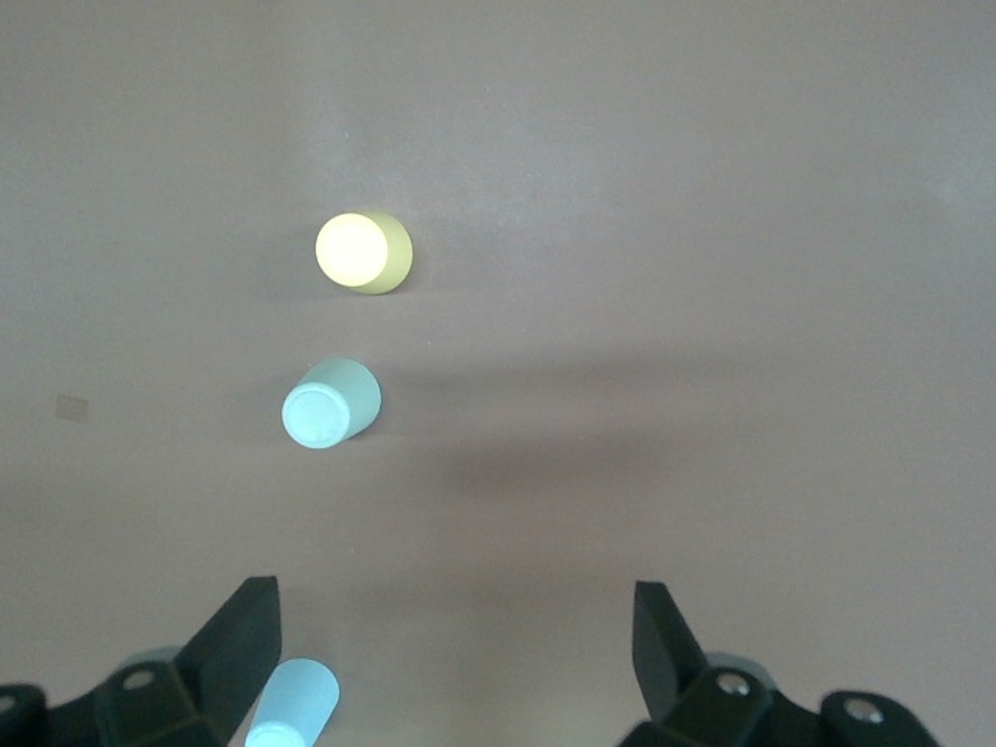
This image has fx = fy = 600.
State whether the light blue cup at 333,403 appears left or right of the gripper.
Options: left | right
left
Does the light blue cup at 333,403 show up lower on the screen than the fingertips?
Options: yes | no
no
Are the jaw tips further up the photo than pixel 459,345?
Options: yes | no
no
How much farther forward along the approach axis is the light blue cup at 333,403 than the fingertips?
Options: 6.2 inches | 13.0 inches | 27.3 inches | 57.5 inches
13.0 inches
